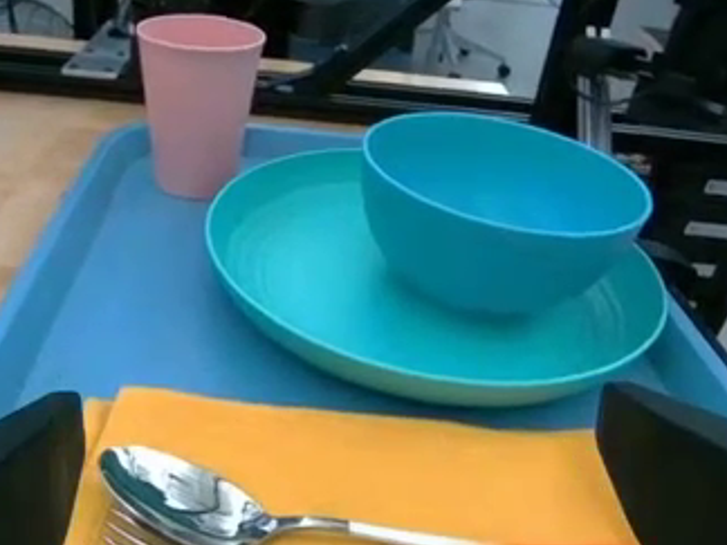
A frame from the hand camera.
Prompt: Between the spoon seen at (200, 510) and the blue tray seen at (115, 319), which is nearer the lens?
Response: spoon

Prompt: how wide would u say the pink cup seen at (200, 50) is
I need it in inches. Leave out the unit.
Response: 2.7

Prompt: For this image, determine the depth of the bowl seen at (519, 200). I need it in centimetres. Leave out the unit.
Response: 45.3

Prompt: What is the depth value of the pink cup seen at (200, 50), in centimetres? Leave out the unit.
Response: 44.0

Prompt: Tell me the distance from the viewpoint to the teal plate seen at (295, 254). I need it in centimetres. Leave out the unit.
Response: 44.5

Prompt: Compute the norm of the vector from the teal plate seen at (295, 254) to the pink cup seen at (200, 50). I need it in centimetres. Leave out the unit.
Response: 13.6

